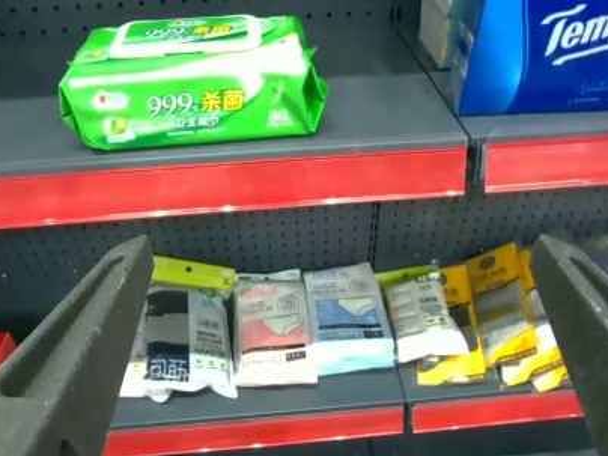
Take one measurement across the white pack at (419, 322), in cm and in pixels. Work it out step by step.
Physical size ≈ 9.2 cm
Opposite edges: (393, 330), (449, 313)
Apparent size = √((449 − 393)² + (330 − 313)²) = 59 px
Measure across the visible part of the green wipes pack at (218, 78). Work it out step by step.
Physical size ≈ 18.8 cm
Opposite edges: (58, 91), (315, 71)
Apparent size = √((315 − 58)² + (91 − 71)²) = 258 px
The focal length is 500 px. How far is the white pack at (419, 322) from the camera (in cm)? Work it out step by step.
Distance = focal length × physical size / apparent size = 500 × 9.2 / 59 = 78.0 cm
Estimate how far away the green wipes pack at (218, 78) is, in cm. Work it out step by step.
Distance = focal length × physical size / apparent size = 500 × 18.8 / 258 = 36.4 cm
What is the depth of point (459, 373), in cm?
72.6
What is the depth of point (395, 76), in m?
0.49
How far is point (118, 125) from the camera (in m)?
0.38
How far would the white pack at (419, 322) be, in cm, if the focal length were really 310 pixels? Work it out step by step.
Distance = focal length × physical size / apparent size = 310 × 9.2 / 59 = 48.3 cm
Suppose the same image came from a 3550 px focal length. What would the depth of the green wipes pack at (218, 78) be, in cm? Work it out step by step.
Distance = focal length × physical size / apparent size = 3550 × 18.8 / 258 = 258.7 cm
